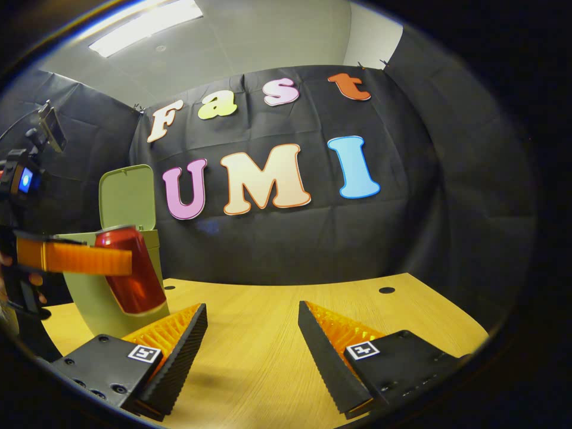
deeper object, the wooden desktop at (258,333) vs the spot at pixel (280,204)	The spot at pixel (280,204)
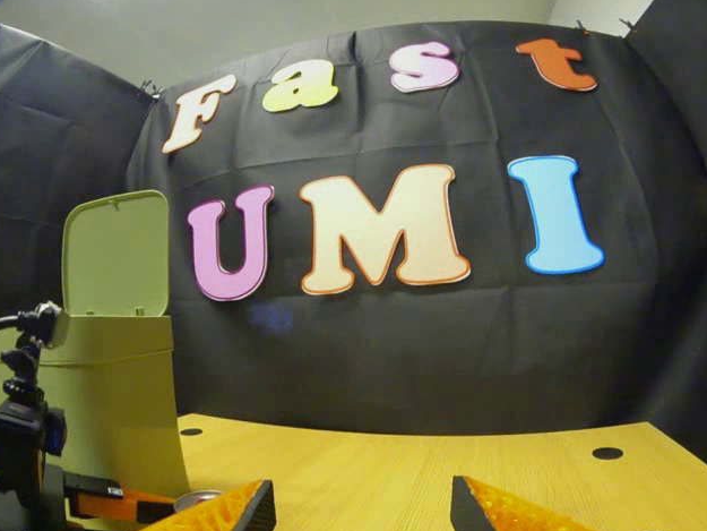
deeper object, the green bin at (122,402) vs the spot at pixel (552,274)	The spot at pixel (552,274)
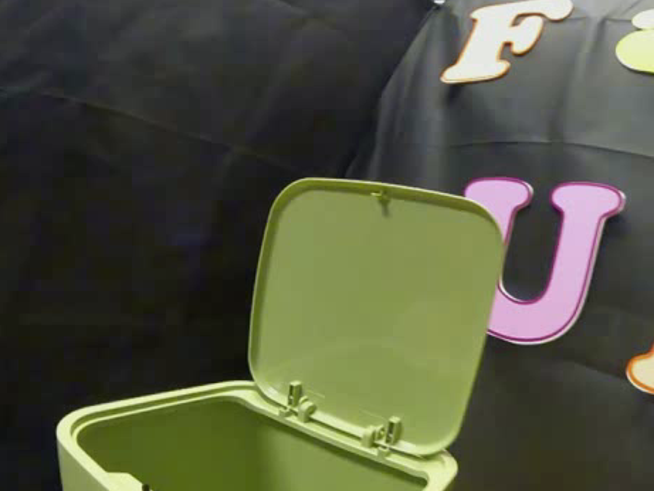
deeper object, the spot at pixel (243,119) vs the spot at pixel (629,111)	The spot at pixel (243,119)
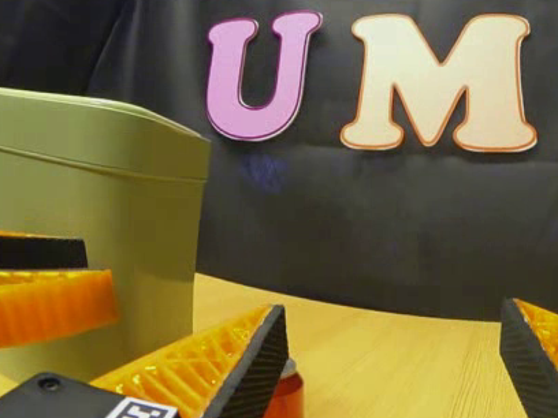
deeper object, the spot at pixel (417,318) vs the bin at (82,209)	The spot at pixel (417,318)
